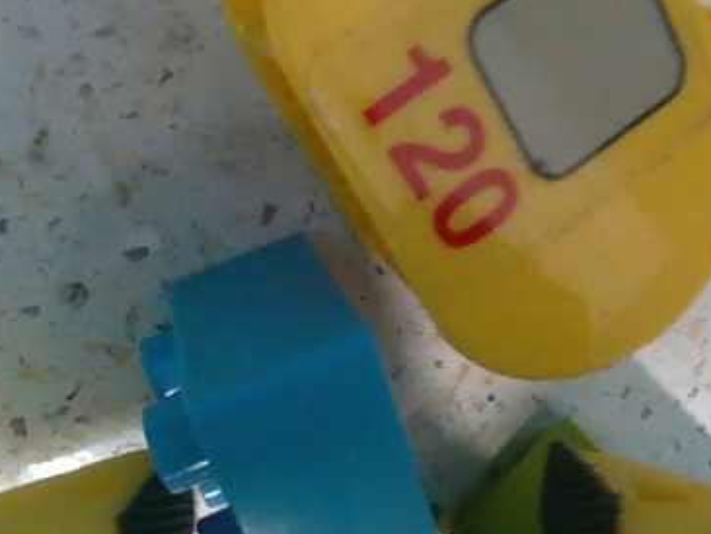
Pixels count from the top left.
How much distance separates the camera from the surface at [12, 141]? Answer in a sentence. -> The distance from the camera to the surface at [12, 141] is 8.7 centimetres.
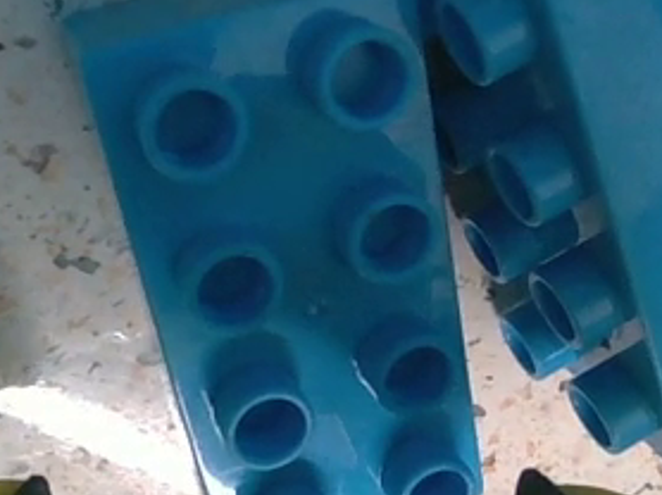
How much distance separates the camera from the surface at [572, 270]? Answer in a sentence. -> The distance from the camera to the surface at [572, 270] is 9.7 centimetres.
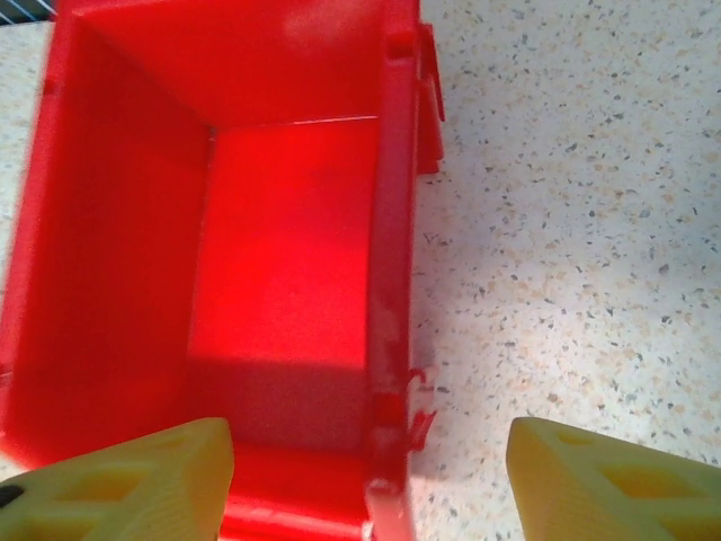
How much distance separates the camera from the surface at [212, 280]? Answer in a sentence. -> The distance from the camera to the surface at [212, 280] is 19.7 centimetres.
